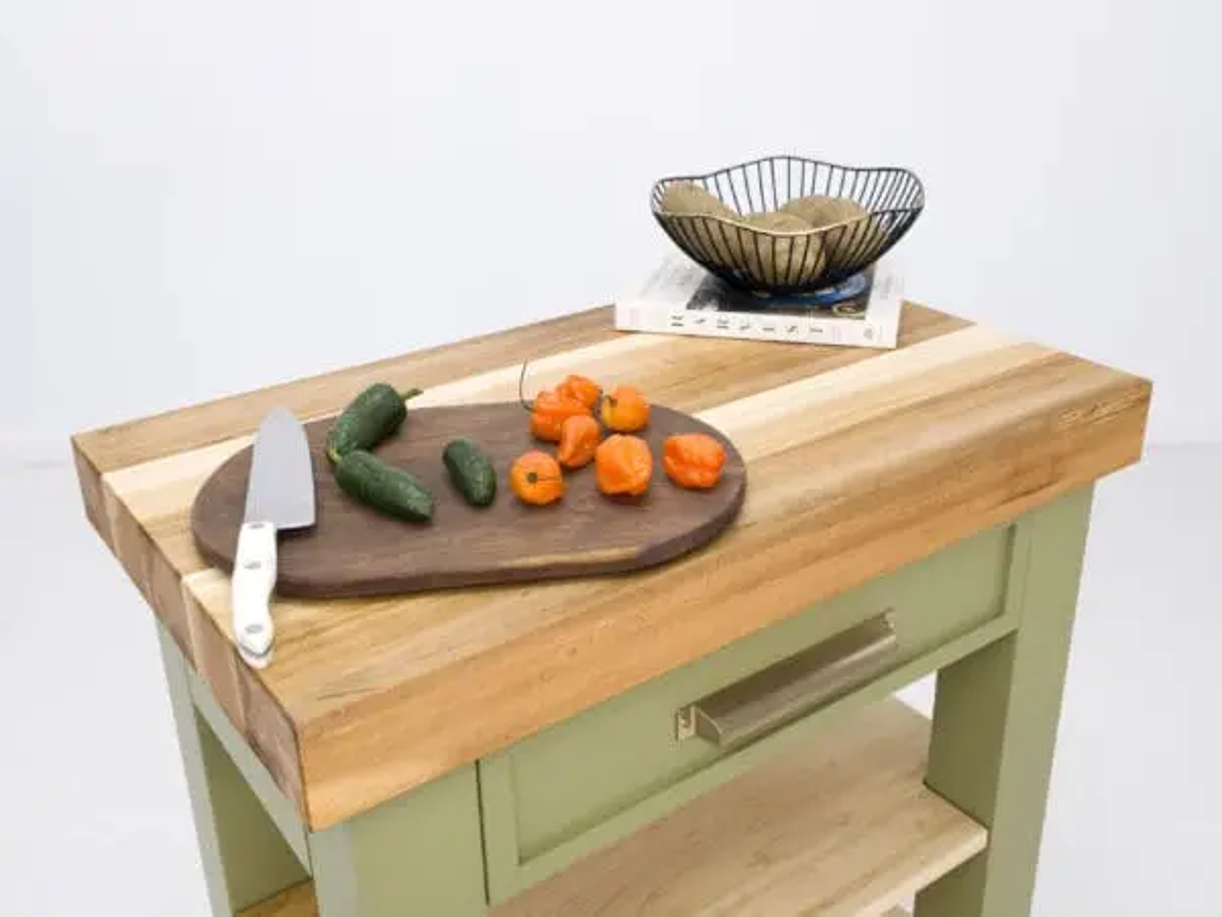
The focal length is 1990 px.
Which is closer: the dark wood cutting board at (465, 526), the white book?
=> dark wood cutting board
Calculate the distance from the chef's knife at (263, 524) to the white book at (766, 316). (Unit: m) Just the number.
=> 0.7
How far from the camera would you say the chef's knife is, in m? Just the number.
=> 1.5
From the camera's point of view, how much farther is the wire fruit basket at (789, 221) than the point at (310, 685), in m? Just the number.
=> 0.6
